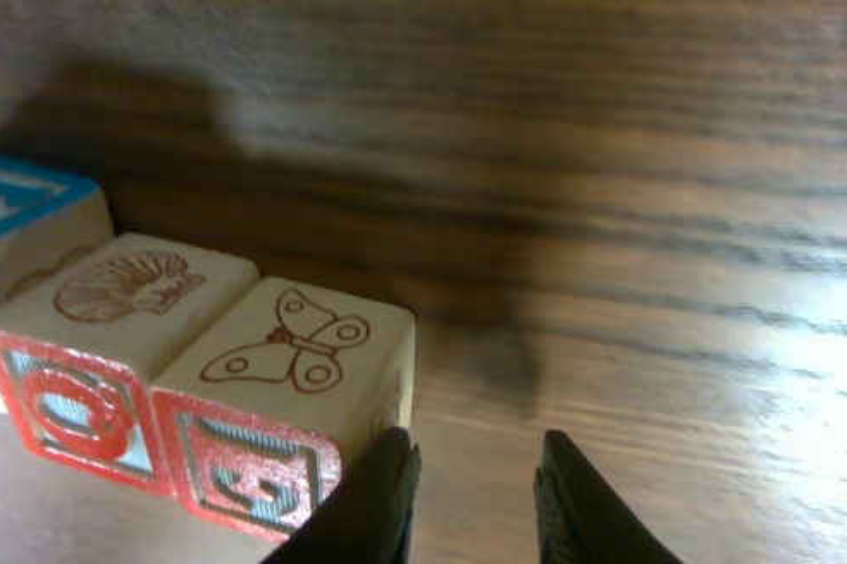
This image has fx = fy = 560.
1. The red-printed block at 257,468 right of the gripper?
no
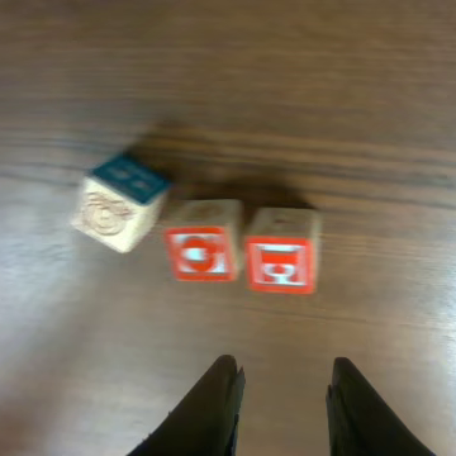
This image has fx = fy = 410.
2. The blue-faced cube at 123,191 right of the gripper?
no
